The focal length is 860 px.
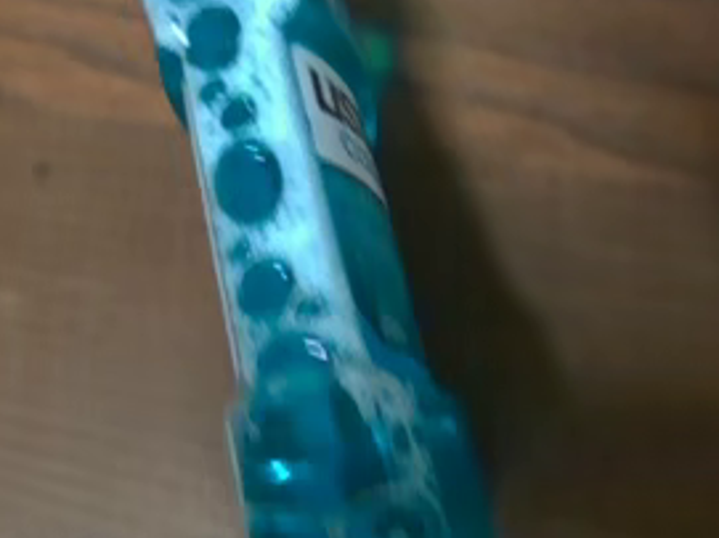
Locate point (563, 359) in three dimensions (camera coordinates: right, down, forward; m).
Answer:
(0.043, 0.019, 0.186)

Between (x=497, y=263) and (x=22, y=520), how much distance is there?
0.120 metres

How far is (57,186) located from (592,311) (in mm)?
131

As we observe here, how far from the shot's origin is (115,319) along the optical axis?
19.8cm

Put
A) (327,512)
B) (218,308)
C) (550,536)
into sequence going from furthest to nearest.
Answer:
(218,308)
(550,536)
(327,512)

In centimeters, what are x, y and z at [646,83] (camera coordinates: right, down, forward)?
(6.5, -4.2, 20.7)

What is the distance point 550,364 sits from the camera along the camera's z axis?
0.609ft

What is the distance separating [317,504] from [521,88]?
12.3 cm

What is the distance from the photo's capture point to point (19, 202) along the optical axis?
211mm

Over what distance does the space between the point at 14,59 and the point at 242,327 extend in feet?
0.450

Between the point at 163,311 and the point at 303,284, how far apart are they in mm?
76

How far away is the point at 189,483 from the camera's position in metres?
0.183

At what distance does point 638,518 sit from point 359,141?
0.093 metres

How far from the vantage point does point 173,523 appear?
0.590 ft

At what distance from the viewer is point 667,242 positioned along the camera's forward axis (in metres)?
0.193

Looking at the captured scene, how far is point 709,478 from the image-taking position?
0.175m

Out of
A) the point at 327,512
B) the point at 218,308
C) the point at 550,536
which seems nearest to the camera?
the point at 327,512

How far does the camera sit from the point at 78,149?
0.706 ft

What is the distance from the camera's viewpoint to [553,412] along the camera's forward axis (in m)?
0.182

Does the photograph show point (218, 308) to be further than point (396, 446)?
Yes

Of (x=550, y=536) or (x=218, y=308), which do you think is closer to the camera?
(x=550, y=536)

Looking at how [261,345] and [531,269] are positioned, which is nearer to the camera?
[261,345]

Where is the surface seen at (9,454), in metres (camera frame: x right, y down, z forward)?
(-0.080, 0.043, 0.189)
